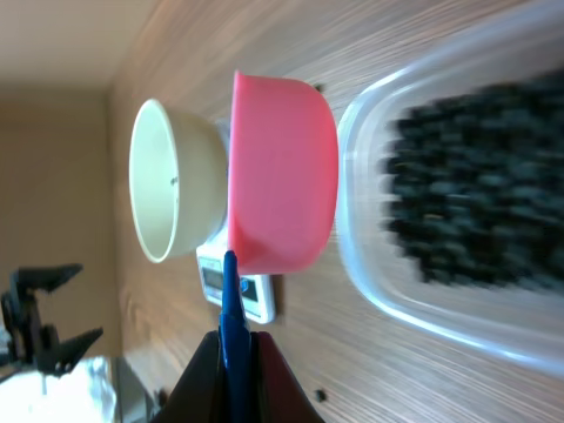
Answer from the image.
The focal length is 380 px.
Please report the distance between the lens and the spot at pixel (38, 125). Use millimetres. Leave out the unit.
974
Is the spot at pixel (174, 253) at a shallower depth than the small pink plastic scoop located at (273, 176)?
No.
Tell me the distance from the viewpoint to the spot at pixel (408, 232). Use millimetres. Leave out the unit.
198
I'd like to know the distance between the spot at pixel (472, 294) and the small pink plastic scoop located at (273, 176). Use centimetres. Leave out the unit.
13
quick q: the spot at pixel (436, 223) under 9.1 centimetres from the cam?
No.
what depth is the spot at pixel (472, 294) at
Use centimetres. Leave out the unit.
19
